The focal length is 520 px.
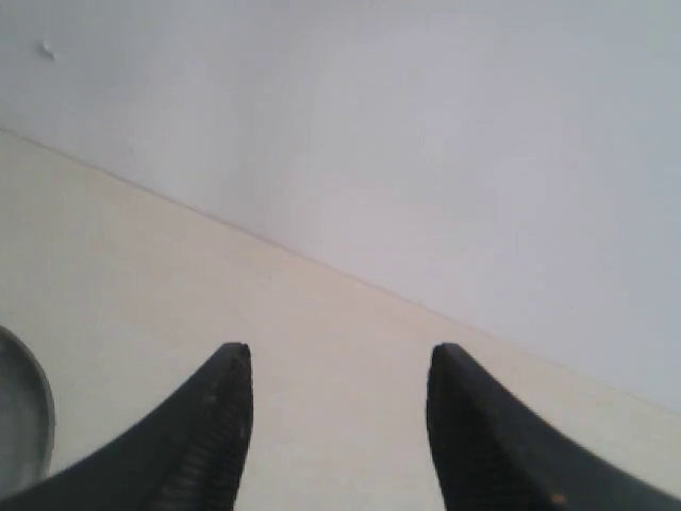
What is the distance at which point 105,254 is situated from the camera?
0.493 m

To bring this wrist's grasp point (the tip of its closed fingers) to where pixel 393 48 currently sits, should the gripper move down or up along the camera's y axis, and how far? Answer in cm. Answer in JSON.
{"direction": "up", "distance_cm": 17.6}

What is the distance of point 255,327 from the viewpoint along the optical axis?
484mm

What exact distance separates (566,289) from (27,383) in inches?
17.65

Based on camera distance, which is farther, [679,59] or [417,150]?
[417,150]

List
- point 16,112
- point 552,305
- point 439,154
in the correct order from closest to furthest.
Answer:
point 439,154 → point 552,305 → point 16,112

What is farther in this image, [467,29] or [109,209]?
[109,209]

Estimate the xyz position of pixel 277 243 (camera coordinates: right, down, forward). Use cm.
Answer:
(-6.7, 0.9, 57.0)

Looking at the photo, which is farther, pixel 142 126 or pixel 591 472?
pixel 142 126

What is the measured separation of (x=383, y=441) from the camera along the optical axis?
0.439 m

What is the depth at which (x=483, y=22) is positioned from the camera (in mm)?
368

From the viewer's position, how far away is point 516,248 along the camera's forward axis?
18.73 inches

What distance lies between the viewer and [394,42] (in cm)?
39.8

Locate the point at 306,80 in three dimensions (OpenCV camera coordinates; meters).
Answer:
(-0.027, -0.130, 0.442)

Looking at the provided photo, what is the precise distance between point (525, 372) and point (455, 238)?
162 mm

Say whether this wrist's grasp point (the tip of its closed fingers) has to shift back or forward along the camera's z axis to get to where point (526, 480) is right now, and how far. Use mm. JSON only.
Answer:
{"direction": "back", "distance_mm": 52}

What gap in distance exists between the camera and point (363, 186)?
0.490 m

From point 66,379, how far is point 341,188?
277mm

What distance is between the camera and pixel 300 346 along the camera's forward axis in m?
0.483

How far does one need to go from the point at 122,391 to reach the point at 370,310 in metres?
0.241

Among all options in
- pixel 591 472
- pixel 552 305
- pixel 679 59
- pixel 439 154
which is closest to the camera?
pixel 591 472

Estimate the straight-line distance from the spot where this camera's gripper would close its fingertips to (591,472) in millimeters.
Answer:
59

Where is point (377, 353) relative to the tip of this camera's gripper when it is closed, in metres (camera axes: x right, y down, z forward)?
(0.035, 0.080, 0.380)

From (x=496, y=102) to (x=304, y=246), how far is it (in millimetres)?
255

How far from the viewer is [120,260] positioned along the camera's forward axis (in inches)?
19.45

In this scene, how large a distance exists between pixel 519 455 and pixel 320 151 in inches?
16.63

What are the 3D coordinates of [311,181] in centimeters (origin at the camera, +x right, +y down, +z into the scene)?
(-2.7, -5.2, 50.7)
